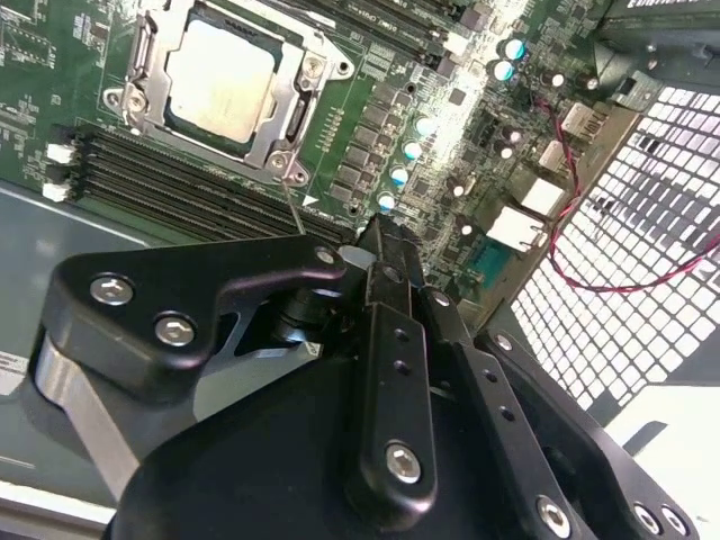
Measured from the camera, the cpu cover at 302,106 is 206 millimeters away.
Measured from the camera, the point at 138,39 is 192 millimeters away.
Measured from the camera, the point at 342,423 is 73 millimeters away.
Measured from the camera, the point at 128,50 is 199 millimeters away.
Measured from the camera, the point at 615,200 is 173 millimeters away.
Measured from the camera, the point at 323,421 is 72 millimeters away.
